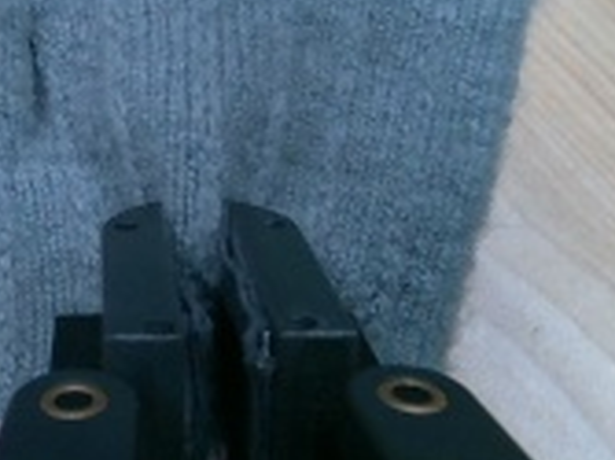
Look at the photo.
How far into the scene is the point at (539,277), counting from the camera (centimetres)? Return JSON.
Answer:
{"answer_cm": 20.3}
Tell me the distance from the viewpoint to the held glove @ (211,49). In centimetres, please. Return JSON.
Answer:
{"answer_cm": 9.4}
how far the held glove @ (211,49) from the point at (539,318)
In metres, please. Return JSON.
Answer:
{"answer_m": 0.130}
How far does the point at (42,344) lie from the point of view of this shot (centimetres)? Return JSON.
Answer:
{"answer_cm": 8.8}
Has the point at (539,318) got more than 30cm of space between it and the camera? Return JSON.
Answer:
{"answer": false}
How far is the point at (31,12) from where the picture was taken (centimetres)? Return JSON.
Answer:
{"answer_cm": 9.1}
